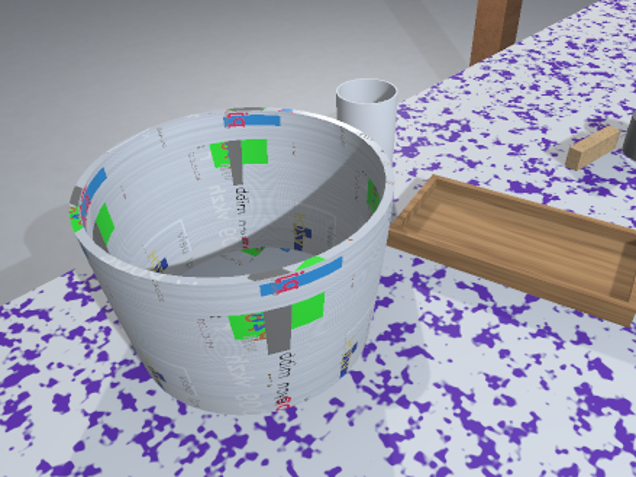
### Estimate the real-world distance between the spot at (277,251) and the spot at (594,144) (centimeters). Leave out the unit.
29.7

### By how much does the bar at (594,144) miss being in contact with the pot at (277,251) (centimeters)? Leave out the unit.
23.6

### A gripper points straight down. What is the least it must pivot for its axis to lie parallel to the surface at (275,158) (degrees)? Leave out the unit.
5

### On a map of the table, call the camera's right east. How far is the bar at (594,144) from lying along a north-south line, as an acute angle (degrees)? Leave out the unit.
54

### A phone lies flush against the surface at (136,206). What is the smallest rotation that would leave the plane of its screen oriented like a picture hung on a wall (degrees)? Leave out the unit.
5

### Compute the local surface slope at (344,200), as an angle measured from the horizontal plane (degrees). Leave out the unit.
84

